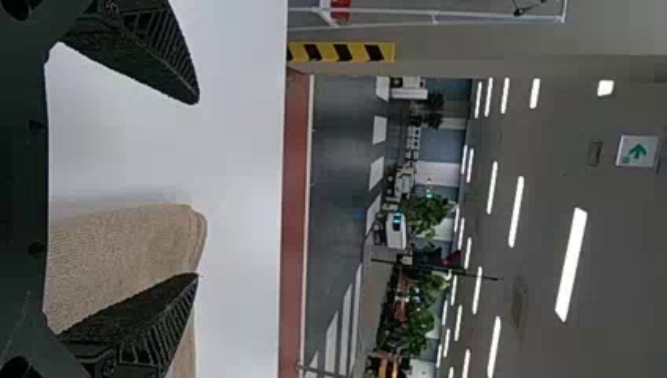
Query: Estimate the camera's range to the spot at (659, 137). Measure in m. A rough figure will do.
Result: 2.4
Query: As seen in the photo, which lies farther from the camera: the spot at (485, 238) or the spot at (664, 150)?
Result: spot at (485, 238)
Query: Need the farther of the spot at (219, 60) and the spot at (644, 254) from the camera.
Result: spot at (644, 254)
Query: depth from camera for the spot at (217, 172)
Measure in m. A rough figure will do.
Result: 0.4
